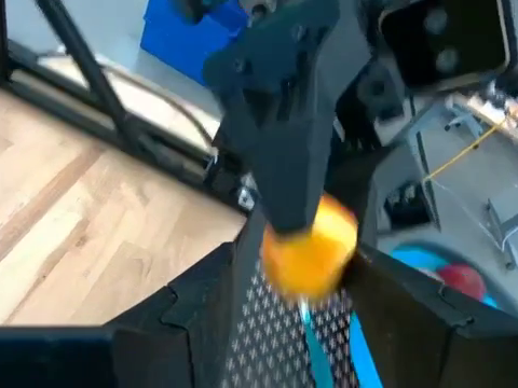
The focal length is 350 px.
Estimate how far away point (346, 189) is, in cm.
14.4
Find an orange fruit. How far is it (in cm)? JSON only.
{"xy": [305, 258], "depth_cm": 9.5}
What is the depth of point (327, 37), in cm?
11.4
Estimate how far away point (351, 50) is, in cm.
12.1
